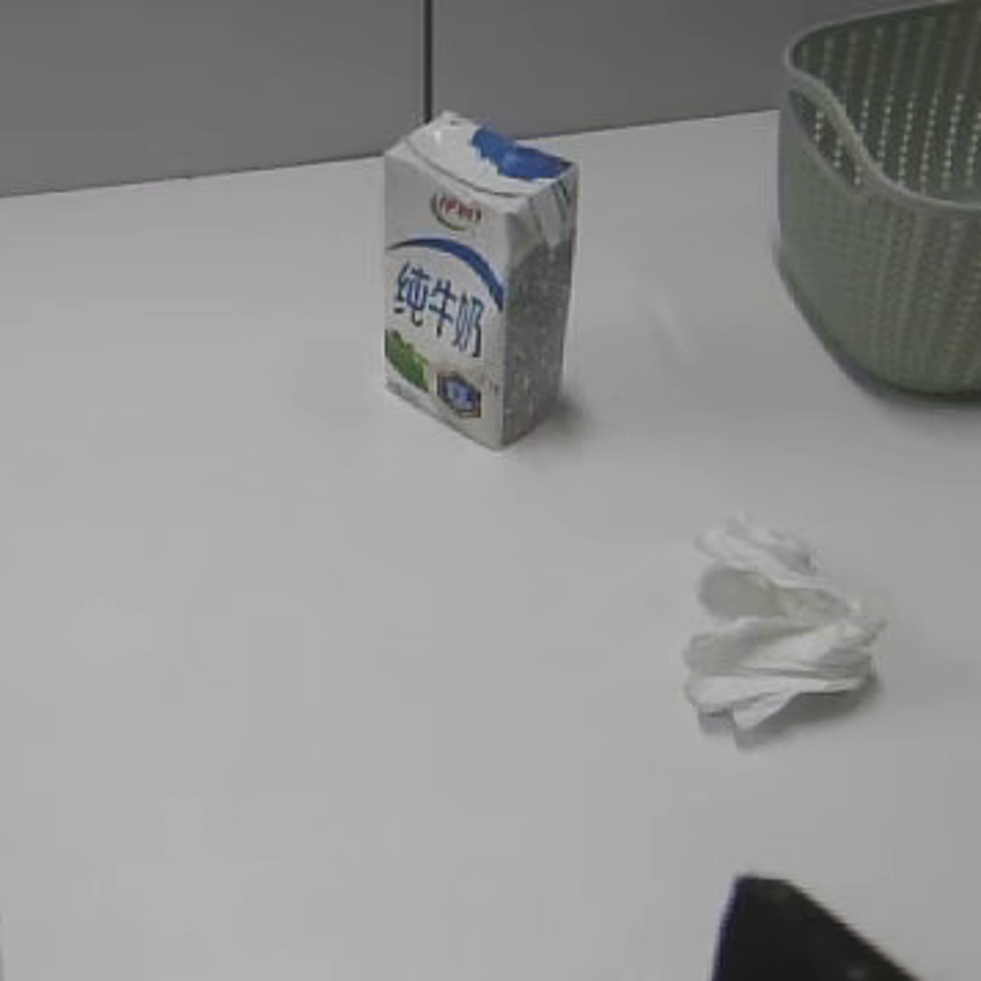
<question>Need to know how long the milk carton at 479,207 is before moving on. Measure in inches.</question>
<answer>I'd guess 4.3 in.</answer>
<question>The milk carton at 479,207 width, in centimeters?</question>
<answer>I'd say 6.8 cm.</answer>
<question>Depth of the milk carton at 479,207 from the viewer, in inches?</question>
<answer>It's 17.7 in away.</answer>
